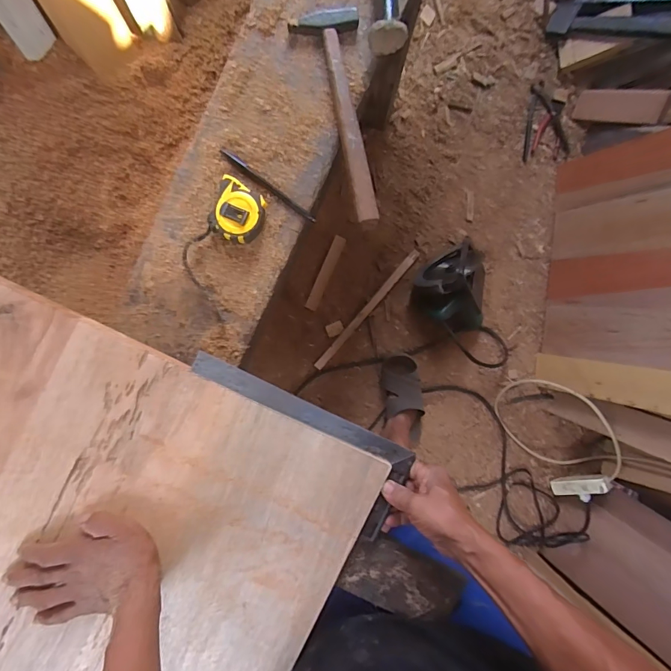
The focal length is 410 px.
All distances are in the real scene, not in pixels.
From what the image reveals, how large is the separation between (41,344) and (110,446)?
0.469 ft

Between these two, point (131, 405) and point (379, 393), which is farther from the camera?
point (379, 393)

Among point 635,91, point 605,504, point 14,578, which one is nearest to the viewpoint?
point 14,578

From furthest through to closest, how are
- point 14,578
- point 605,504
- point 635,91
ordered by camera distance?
point 605,504
point 635,91
point 14,578

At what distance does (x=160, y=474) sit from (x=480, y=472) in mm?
1008

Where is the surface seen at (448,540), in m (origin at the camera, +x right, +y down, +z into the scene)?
(0.126, 0.230, 0.459)

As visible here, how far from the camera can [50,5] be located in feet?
2.439

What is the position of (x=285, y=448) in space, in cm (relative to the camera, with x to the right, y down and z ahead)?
(-6.2, 13.9, 50.3)

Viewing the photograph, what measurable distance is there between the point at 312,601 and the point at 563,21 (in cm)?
139.5

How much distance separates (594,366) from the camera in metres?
1.040

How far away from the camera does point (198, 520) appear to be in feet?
1.639

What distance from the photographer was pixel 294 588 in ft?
1.684

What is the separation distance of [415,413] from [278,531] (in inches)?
27.99

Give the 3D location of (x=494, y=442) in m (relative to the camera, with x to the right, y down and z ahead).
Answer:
(0.473, 0.318, 1.218)

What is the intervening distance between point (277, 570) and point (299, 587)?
0.035m

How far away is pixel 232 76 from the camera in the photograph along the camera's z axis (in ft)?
1.755

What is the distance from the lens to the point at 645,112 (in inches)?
39.01

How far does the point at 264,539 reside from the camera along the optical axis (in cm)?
50.7

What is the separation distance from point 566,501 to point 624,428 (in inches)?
13.23

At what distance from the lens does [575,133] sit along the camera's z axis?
112.4 centimetres

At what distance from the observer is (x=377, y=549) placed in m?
0.546

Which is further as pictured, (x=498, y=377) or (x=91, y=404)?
(x=498, y=377)

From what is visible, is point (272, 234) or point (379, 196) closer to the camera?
point (272, 234)
